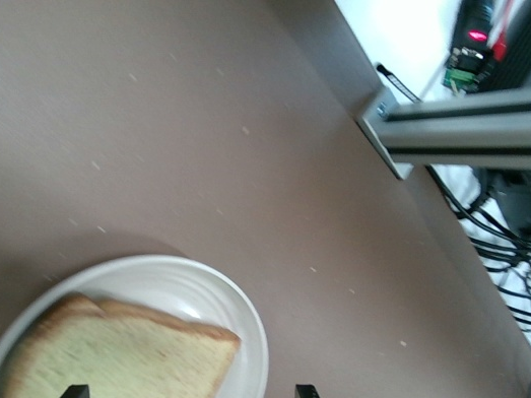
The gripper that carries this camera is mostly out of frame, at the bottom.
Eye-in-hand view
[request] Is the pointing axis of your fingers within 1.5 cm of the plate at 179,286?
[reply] No.
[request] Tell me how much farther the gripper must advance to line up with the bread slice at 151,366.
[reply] 101 mm.
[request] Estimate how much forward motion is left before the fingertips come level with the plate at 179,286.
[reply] 116 mm.
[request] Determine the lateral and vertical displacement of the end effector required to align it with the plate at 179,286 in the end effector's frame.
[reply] 17 mm left, 25 mm up.
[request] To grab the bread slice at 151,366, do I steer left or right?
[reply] Left.
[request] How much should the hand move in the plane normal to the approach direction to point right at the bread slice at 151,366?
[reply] 35 mm left, 27 mm down.
